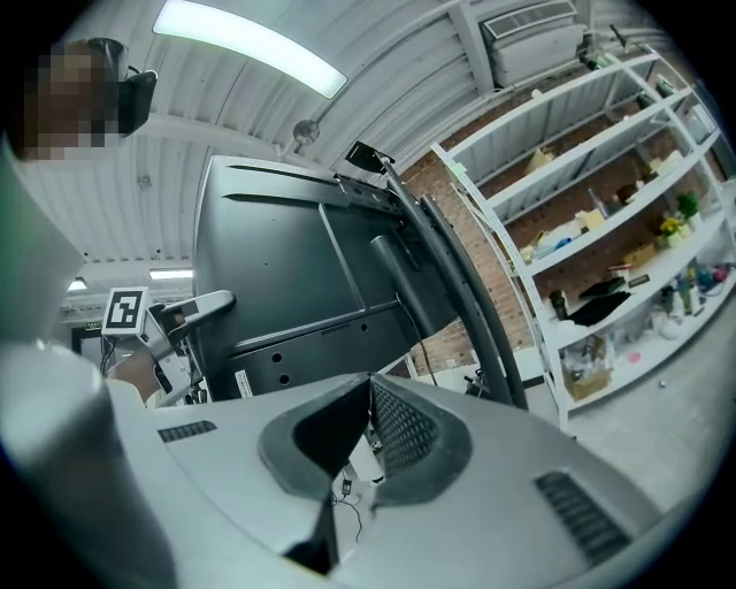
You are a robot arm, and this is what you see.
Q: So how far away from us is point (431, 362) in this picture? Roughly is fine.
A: Approximately 6 feet.
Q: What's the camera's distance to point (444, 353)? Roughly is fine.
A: Approximately 5 feet.
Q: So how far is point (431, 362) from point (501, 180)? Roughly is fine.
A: Approximately 6 feet.
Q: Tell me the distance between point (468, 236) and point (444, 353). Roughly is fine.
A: Approximately 4 feet.
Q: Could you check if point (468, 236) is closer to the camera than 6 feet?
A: Yes.
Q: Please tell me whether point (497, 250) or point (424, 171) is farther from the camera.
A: Point (424, 171).
